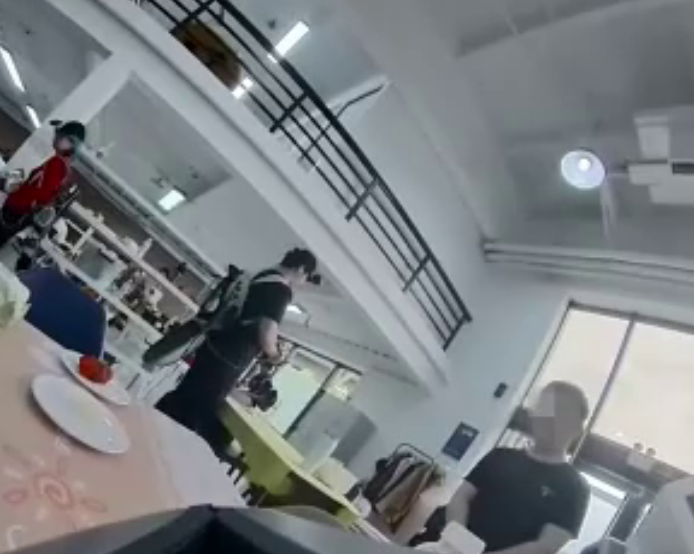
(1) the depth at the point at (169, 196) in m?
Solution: 4.18 m.
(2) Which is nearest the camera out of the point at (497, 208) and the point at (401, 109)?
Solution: The point at (401, 109).
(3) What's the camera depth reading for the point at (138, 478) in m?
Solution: 0.34 m.
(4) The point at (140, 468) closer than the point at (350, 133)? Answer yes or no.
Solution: Yes.
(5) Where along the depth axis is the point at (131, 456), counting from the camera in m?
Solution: 0.37 m.
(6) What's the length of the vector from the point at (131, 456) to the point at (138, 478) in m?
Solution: 0.05 m.
